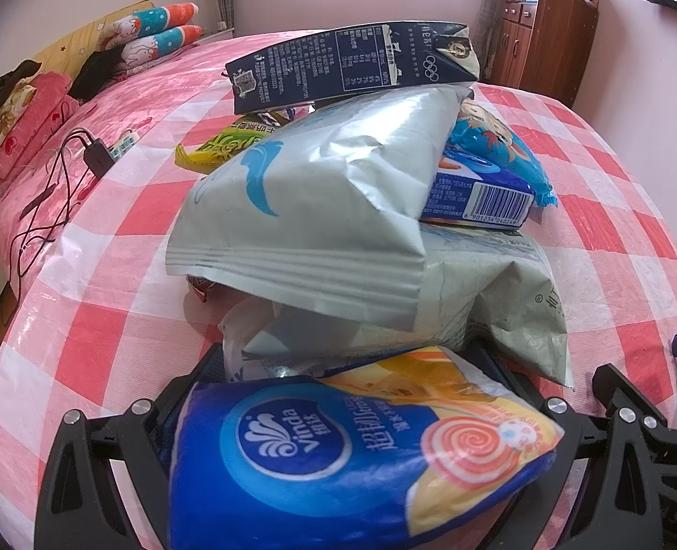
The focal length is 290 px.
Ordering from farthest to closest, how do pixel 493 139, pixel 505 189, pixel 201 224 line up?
pixel 493 139 > pixel 505 189 > pixel 201 224

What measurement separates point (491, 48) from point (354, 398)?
2437mm

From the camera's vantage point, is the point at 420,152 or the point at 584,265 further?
the point at 584,265

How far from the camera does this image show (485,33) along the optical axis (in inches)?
55.34

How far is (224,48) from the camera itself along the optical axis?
107.8 cm

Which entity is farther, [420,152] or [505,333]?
[505,333]

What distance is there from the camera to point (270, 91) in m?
0.130

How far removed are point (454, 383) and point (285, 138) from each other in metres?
0.086

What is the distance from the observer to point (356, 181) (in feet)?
0.177

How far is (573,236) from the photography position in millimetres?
149

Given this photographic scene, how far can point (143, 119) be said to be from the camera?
0.565 m

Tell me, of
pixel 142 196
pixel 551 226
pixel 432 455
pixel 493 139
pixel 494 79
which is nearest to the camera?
pixel 432 455

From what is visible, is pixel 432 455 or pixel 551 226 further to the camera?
pixel 551 226

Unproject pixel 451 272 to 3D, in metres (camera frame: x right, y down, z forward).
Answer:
(0.031, 0.000, 0.076)

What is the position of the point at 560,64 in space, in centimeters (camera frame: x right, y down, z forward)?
(100.7, -95.1, 75.4)

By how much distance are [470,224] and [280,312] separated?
8.7 cm

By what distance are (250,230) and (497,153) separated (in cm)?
14.4

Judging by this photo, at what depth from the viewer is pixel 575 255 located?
140 millimetres

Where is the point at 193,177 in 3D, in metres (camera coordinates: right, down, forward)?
(-0.114, -0.075, 0.198)

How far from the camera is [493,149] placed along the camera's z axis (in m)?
0.136

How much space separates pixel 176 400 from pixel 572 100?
1658 millimetres

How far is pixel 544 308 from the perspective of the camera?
0.270 ft

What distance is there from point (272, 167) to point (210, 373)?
7.0 cm
